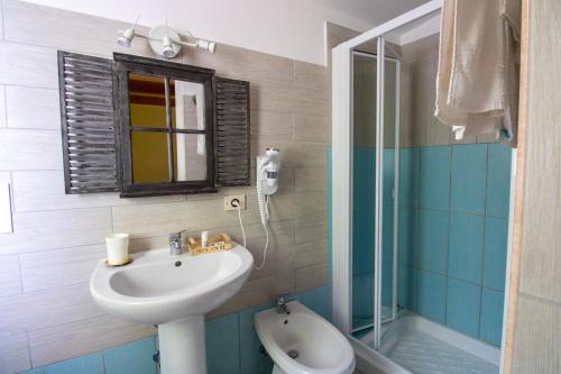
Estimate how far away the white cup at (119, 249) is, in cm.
106.2
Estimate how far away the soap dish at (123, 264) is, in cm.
108.9
